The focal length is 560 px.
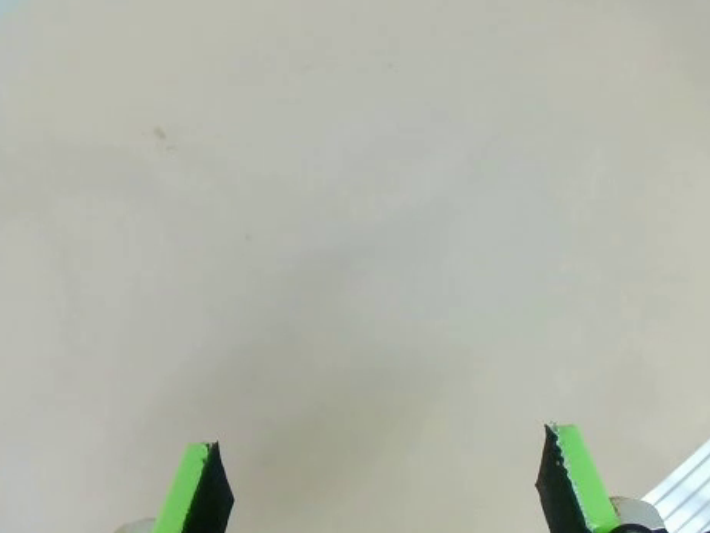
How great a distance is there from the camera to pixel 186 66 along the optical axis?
1.169 feet

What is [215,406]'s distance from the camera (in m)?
0.36

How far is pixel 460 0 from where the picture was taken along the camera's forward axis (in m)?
0.37

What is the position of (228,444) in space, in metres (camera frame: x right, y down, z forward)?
(-0.088, 0.121, 0.362)

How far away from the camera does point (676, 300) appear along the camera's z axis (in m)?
0.38

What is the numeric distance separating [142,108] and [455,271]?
0.793 feet

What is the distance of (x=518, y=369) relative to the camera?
37.3cm

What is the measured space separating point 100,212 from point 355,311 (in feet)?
0.61

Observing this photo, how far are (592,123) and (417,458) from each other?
0.894 ft

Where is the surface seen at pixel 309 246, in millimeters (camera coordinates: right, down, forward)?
(-30, -13, 364)

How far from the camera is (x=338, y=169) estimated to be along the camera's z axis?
364 mm

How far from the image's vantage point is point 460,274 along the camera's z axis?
0.37 metres

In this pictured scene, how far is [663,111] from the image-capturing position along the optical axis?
0.38 meters

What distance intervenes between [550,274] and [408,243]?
0.10m

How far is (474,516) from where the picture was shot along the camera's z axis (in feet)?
1.22

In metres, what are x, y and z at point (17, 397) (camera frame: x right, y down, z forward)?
(-0.250, 0.092, 0.351)

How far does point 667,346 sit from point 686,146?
0.16 meters

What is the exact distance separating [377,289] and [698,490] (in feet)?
1.62
